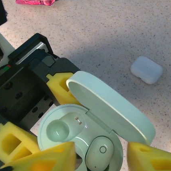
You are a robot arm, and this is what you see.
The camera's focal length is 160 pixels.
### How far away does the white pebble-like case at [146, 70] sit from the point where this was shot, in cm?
30.1 centimeters

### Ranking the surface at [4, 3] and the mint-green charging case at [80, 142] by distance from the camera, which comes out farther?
The surface at [4, 3]

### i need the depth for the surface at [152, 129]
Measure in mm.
77 millimeters

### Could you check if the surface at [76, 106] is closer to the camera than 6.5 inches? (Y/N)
Y

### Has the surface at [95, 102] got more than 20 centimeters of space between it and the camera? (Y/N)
N

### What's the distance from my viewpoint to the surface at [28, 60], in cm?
12.6 centimeters

